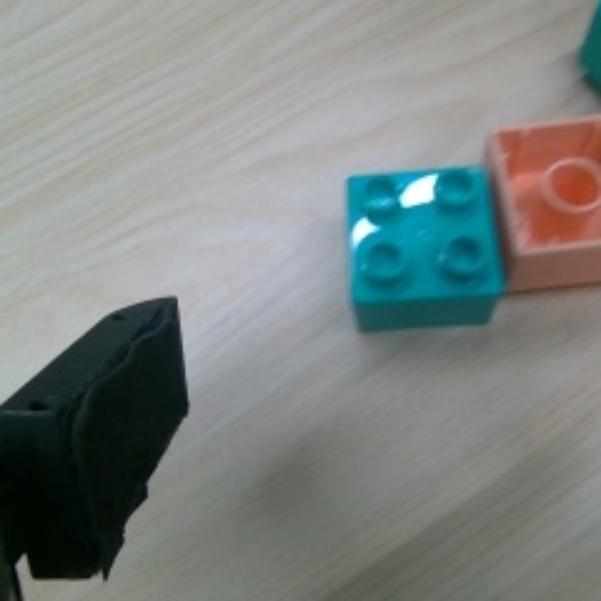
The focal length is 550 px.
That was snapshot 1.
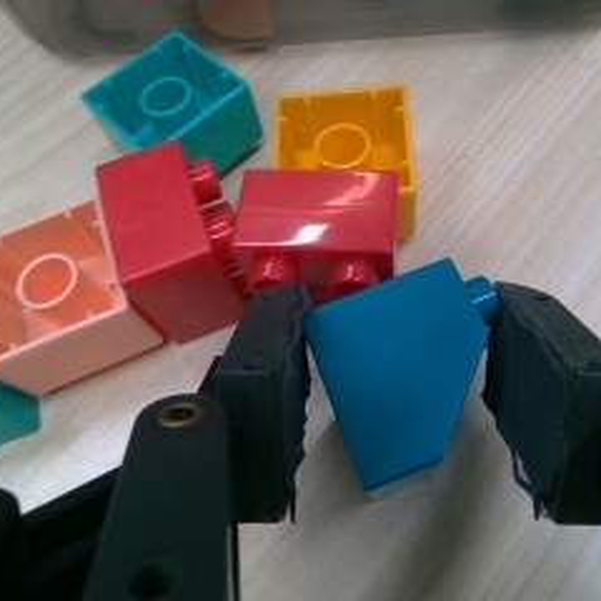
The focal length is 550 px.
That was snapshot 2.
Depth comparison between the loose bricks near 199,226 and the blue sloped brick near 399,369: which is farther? loose bricks
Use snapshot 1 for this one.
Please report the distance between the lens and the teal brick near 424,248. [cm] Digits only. 11.7
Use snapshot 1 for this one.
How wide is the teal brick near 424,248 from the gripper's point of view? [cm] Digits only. 3.1
